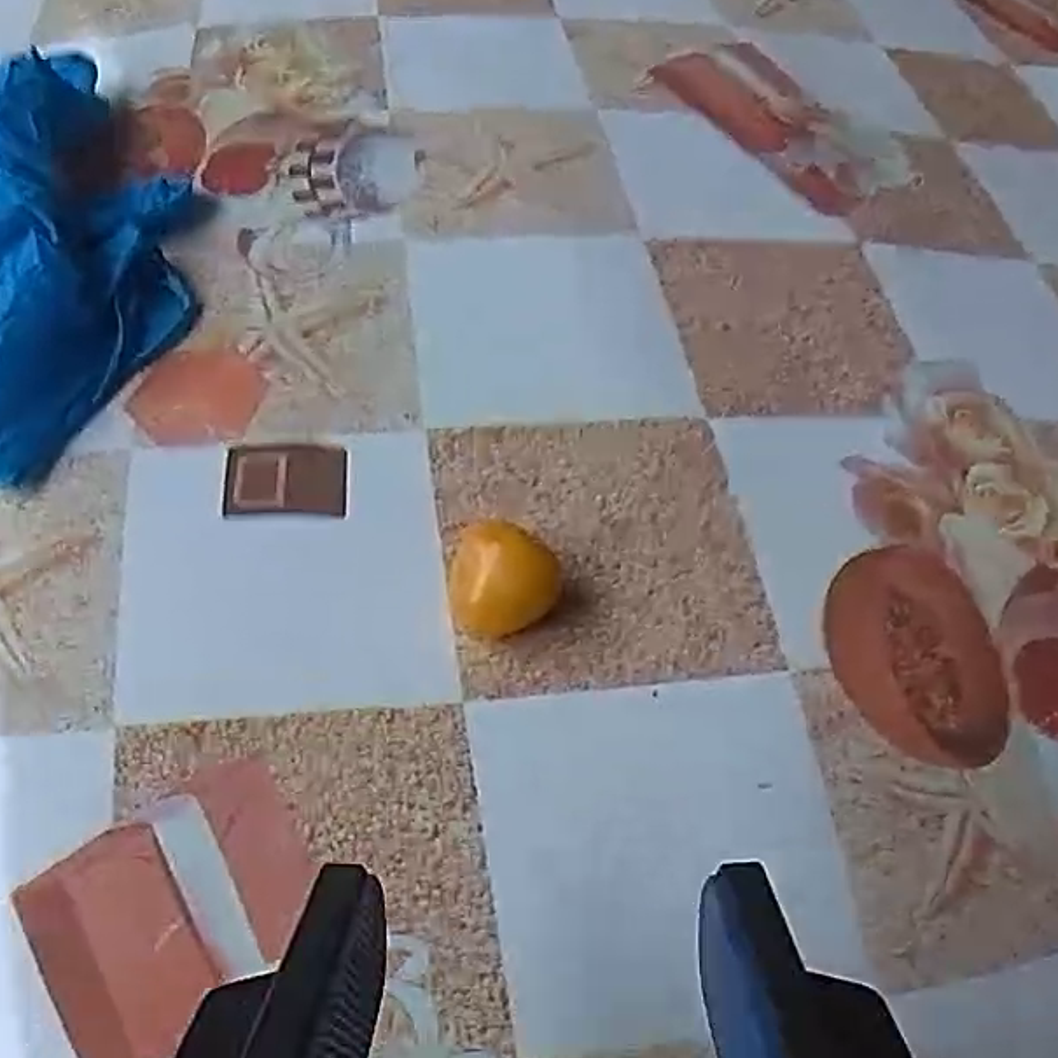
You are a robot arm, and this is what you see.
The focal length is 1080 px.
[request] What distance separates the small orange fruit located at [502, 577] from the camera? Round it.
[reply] 19 cm
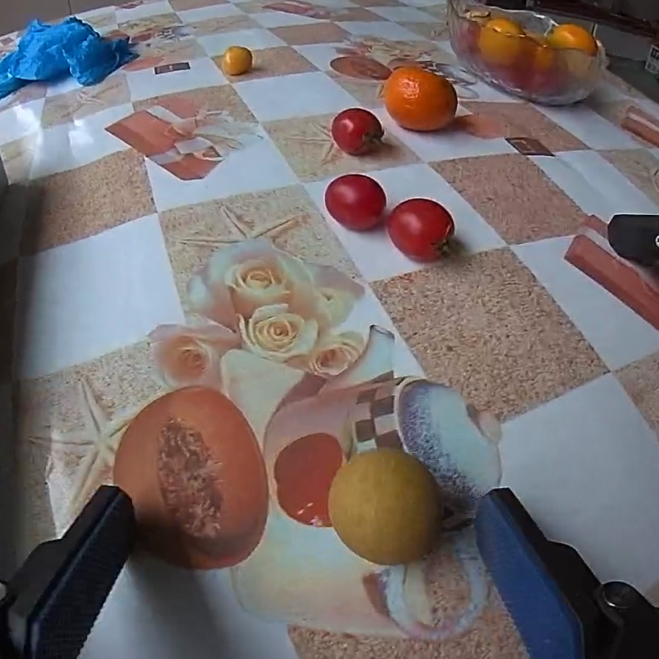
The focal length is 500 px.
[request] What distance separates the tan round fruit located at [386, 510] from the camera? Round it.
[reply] 10 cm
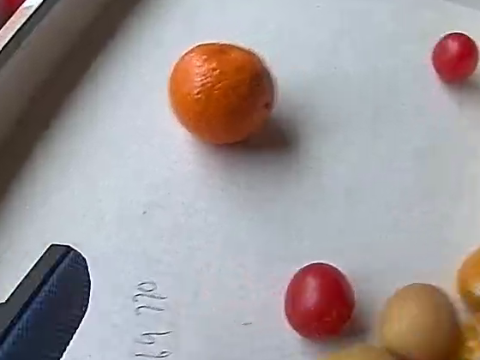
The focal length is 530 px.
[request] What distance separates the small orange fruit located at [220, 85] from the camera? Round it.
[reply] 18 cm
